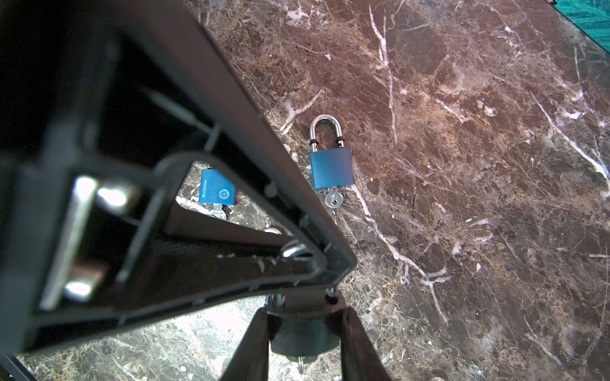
- gripper needs to line up with the padlock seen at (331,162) — move left or right? Answer in JSON.
- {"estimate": "right"}
- Toward the shackle seen at (329,118), how far does the padlock seen at (331,162) need to go in each camera direction: left/right, up/down, forward/back? Measure in centimeters. Positive means right and up and forward. Answer in JSON.
- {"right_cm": 0.0, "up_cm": 5.0, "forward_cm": 1.5}
